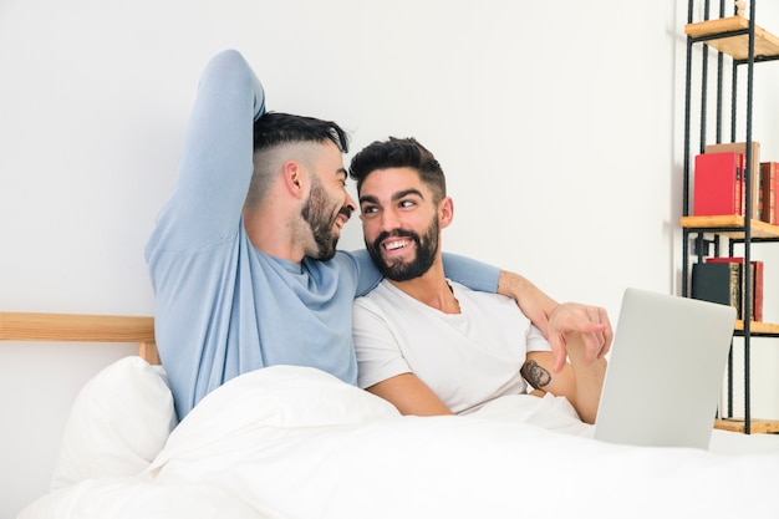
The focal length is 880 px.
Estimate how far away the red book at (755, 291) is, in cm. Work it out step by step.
Endpoints: (710, 258), (761, 321)
True size ≈ 28.9 cm
Apparent size = √((761 - 710)² + (321 - 258)²) = 81 px
Depth = focal length · true size / apparent size = 880 · 28.9 / 81 = 314.0 cm
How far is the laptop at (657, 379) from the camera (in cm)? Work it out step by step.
Endpoints: (679, 296), (649, 447)
True size ≈ 18.6 cm
Apparent size = √((679 - 649)² + (447 - 296)²) = 154 px
Depth = focal length · true size / apparent size = 880 · 18.6 / 154 = 106.3 cm
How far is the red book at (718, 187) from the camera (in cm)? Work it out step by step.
Endpoints: (718, 152), (718, 216)
True size ≈ 21.7 cm
Apparent size = 216 - 152 = 64 px
Depth = focal length · true size / apparent size = 880 · 21.7 / 64 = 298.4 cm
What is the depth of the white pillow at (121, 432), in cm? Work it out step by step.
Endpoints: (133, 356), (71, 485)
True size ≈ 20.1 cm
Apparent size = √((133 - 71)² + (485 - 356)²) = 143 px
Depth = focal length · true size / apparent size = 880 · 20.1 / 143 = 123.7 cm
